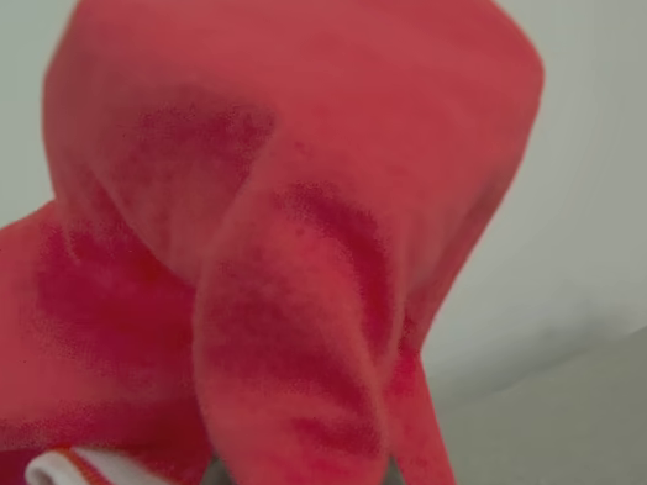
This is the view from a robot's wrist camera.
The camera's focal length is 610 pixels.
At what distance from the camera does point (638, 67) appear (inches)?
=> 22.4 in
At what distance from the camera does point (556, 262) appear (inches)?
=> 24.6 in
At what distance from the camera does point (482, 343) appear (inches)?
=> 23.7 in
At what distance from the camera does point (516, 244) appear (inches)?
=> 22.3 in
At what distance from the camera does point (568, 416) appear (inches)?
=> 14.6 in
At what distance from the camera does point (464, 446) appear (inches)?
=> 13.2 in
